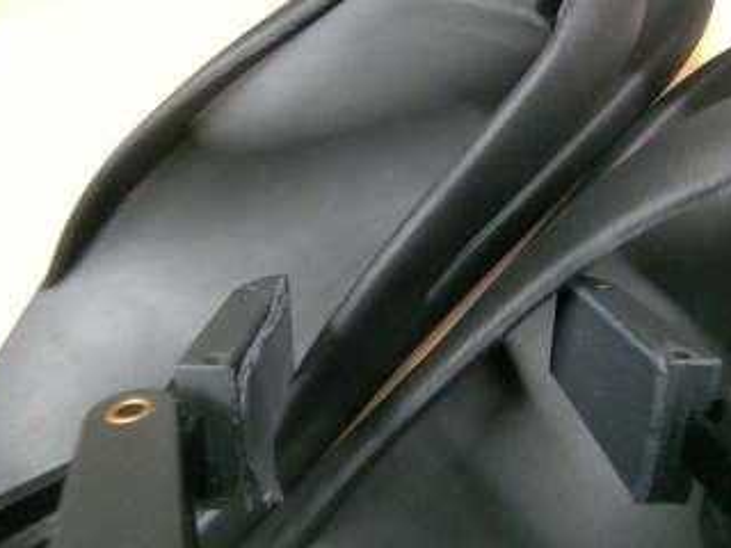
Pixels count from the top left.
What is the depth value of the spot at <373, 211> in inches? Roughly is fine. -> 6 inches
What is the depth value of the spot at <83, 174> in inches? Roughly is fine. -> 8 inches
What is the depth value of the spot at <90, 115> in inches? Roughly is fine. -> 8 inches
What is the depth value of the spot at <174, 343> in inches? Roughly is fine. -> 6 inches
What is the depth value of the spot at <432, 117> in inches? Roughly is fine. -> 6 inches
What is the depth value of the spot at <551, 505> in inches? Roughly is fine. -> 4 inches
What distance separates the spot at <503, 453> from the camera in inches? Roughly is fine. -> 4 inches
